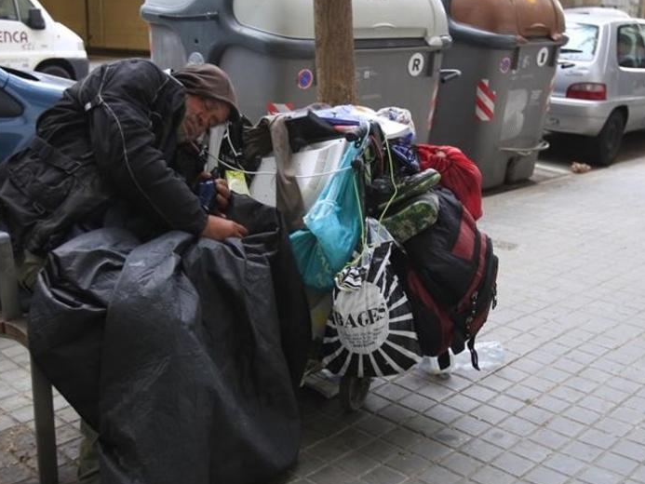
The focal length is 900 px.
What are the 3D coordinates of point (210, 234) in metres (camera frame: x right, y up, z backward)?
(-0.39, 0.03, -3.17)

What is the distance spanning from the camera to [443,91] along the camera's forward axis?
8.03 m

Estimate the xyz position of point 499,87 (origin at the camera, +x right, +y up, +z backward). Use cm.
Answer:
(159, 138, -810)

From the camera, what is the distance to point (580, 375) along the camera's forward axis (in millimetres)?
4292

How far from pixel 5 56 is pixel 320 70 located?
10.1m

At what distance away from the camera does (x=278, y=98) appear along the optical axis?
6.05 m

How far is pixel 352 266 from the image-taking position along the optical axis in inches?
132

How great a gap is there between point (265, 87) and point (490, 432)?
123 inches

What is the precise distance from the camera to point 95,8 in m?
29.2

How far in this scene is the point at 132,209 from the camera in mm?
3193

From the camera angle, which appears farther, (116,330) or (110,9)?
(110,9)

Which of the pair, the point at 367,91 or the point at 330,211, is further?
the point at 367,91

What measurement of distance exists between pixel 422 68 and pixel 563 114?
3534mm

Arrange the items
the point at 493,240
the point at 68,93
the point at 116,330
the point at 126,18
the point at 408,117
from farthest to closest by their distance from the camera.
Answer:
the point at 126,18
the point at 493,240
the point at 408,117
the point at 68,93
the point at 116,330

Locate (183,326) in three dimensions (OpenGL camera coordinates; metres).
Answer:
(-0.43, -0.26, -2.77)

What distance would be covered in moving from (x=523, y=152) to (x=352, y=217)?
223 inches

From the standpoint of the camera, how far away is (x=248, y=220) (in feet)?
11.0

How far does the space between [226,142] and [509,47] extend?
15.9ft

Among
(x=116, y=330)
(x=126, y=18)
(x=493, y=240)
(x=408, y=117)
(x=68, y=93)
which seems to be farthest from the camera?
(x=126, y=18)

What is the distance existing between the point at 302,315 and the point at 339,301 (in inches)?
6.3

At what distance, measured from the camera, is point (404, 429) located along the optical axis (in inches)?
146

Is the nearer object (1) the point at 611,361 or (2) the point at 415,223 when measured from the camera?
(2) the point at 415,223

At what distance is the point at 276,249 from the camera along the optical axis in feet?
10.6
